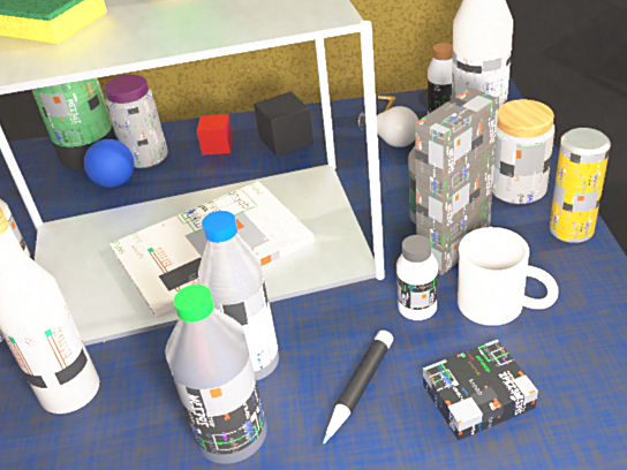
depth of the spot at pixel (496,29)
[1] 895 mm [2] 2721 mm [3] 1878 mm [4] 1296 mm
1
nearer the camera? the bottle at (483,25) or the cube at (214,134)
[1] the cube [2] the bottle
2
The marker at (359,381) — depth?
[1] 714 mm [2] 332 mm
1
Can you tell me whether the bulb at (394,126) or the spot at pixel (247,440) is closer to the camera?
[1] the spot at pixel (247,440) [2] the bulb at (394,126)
1
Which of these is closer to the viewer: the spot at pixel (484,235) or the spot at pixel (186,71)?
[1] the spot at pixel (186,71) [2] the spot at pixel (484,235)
2
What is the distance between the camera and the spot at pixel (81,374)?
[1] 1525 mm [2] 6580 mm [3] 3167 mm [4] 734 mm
4
